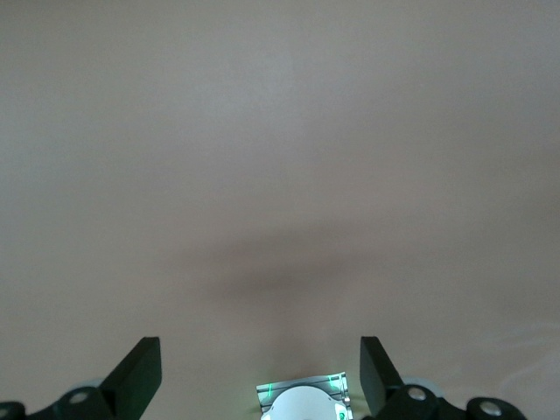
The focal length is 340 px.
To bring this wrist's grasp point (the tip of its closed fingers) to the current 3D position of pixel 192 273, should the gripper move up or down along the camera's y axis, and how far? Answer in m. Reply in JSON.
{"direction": "down", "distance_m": 0.055}

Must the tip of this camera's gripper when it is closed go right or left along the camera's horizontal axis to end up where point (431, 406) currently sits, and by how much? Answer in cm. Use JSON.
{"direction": "right", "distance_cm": 5.4}

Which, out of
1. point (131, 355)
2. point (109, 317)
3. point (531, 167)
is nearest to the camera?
point (131, 355)

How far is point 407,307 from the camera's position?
0.689 metres

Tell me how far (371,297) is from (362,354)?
0.566 m

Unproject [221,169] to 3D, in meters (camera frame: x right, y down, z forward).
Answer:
(-0.112, -0.082, 0.626)

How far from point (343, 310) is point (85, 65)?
66.0 cm

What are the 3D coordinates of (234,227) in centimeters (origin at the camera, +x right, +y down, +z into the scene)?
(-9.3, 2.7, 64.9)

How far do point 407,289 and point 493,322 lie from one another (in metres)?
0.201

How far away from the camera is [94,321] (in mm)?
684

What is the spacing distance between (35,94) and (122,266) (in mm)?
345

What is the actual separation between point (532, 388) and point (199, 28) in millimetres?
992

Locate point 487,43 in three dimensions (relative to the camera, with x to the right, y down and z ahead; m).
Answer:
(0.360, -0.299, 0.589)

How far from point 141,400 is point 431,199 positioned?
624 mm

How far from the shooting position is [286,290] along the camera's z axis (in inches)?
26.66

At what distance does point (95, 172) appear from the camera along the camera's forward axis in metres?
0.624

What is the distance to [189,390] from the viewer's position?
721 mm

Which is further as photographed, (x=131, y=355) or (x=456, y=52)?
(x=456, y=52)

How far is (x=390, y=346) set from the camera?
0.706 meters

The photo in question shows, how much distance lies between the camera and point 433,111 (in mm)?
611

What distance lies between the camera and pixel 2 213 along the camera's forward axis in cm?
63.7

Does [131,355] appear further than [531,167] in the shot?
No

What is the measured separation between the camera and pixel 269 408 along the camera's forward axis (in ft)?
2.404

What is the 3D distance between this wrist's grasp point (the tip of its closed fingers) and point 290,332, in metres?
0.562

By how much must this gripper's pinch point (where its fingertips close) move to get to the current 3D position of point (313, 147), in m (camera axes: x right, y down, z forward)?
(0.067, -0.184, 0.457)

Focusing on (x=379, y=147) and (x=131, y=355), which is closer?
(x=131, y=355)

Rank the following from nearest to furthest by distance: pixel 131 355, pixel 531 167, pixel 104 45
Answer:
1. pixel 131 355
2. pixel 104 45
3. pixel 531 167
